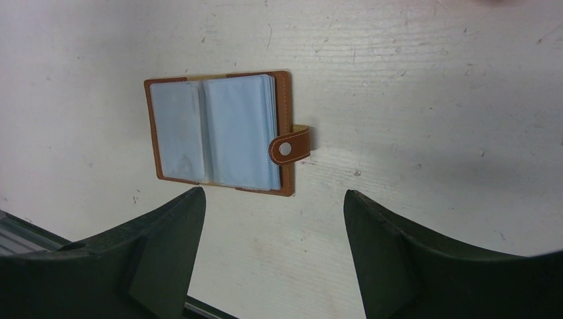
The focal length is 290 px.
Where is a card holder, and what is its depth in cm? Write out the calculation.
Location: (229, 143)
Opposite edges: (225, 74), (231, 186)
Size in the image = √((231 - 225)² + (186 - 74)²) = 112 px
True size ≈ 9.9 cm
Depth = focal length · true size / size in the image = 290 · 9.9 / 112 = 25.6 cm
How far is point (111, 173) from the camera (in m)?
0.355
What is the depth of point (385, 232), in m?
0.093
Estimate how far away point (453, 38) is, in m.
0.176
